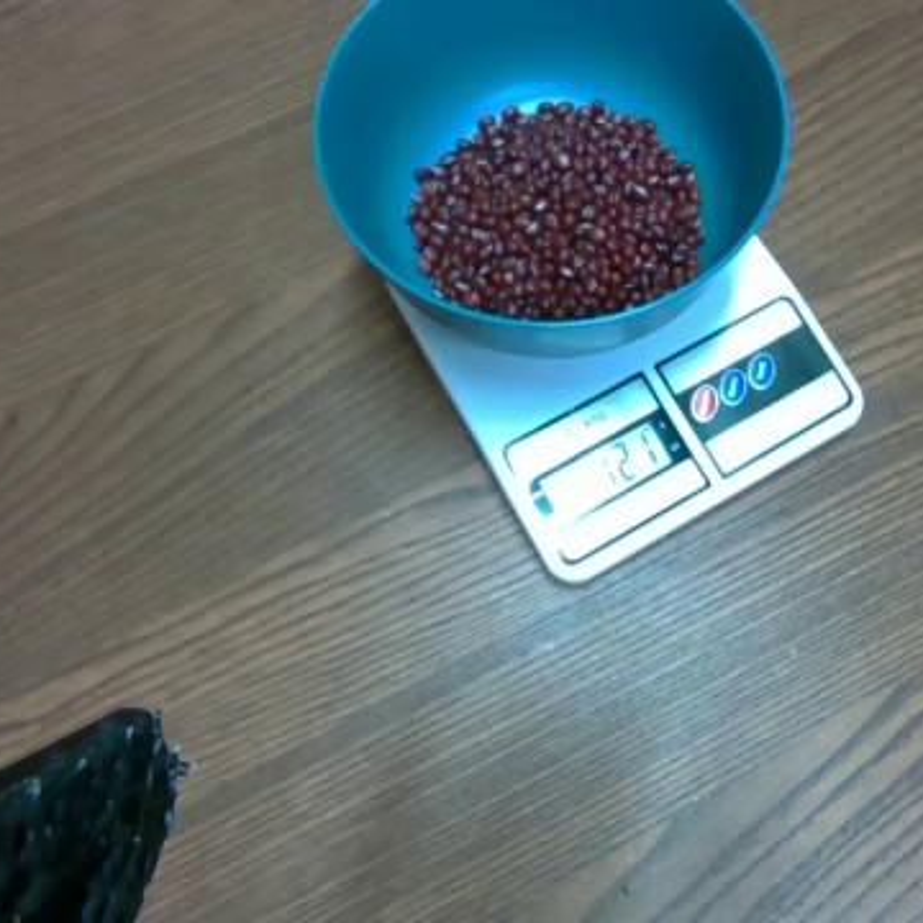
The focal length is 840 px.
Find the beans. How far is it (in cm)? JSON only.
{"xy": [555, 211], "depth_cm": 33.5}
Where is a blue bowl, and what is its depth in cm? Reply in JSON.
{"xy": [742, 129], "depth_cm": 32.6}
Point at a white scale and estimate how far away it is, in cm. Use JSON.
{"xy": [690, 424], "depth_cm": 34.8}
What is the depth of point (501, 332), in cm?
28.7
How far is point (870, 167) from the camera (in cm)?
40.8
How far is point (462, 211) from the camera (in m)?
0.341
